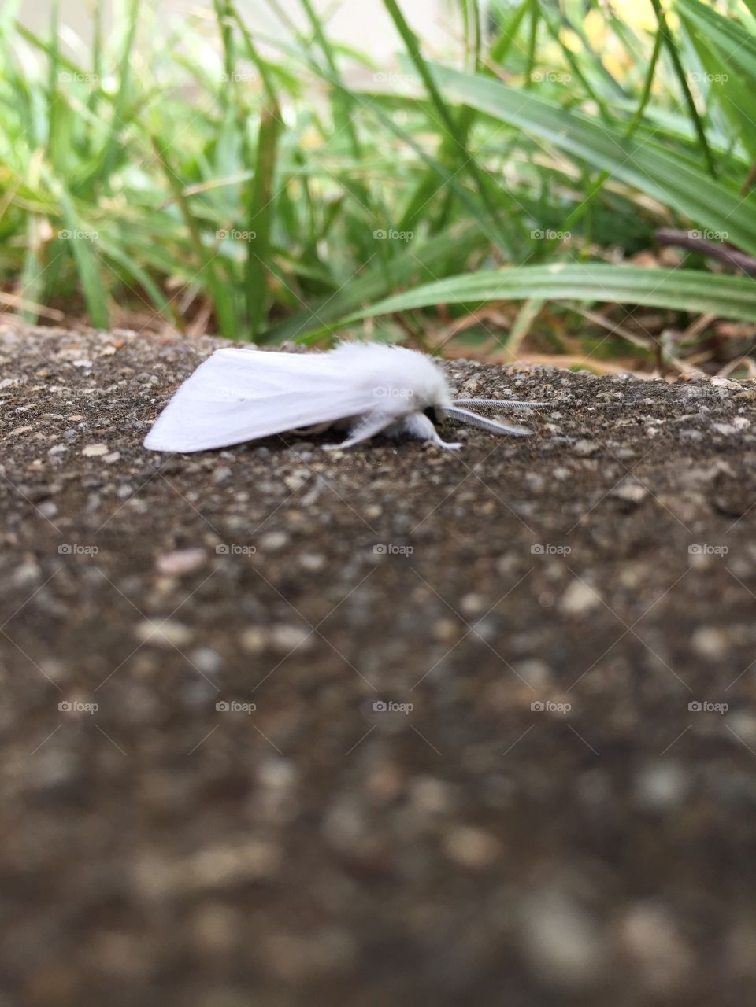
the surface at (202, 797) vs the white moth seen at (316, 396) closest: the surface at (202, 797)
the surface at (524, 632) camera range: 0.064 m
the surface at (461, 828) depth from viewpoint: 0.055 m
